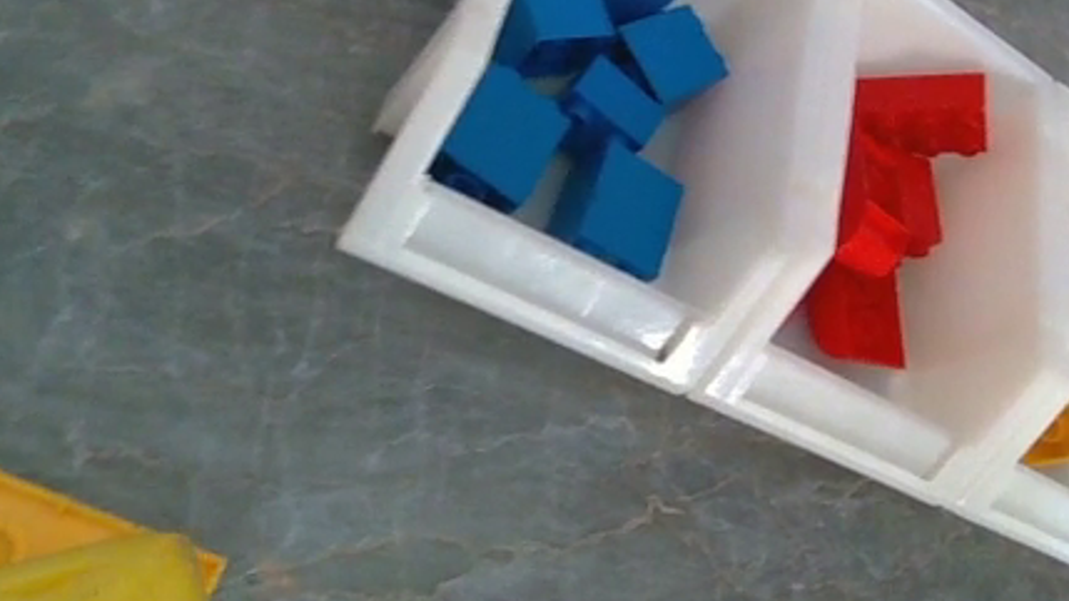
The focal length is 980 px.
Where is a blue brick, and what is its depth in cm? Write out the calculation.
Location: (616, 208)
Edges: (569, 180), (672, 231)
Span in pixels = sqrt((672 - 569)**2 + (231 - 180)**2) = 115 px
True span ~ 3.9 cm
Depth = focal length * true span / span in pixels = 980 * 3.9 / 115 = 33.2 cm
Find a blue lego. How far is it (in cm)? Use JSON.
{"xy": [556, 28], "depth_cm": 33.2}
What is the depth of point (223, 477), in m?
0.260
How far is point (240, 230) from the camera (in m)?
0.284
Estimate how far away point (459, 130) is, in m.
0.297
